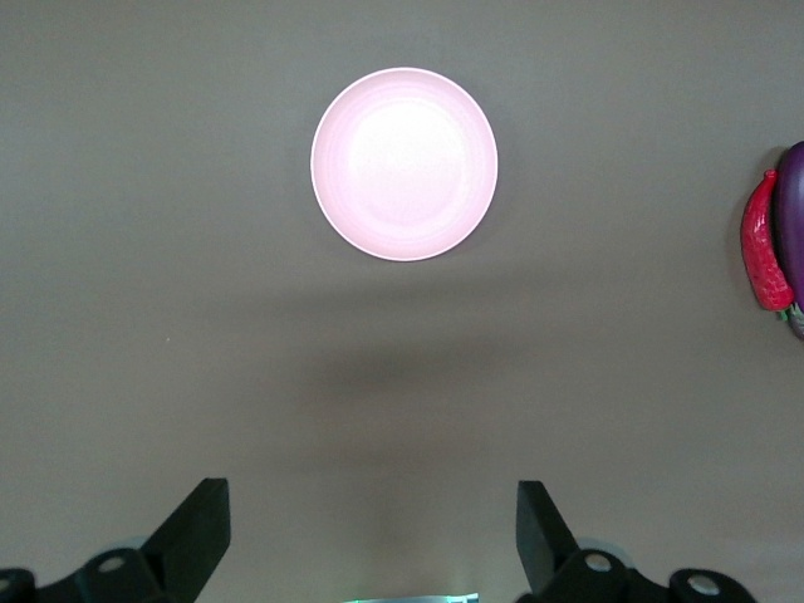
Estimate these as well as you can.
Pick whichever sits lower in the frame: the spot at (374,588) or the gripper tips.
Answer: In the frame, the spot at (374,588) appears lower than the gripper tips.
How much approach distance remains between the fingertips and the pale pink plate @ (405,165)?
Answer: Estimated 15 in.
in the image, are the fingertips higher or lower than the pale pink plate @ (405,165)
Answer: In the image, the fingertips appear lower than the pale pink plate @ (405,165).
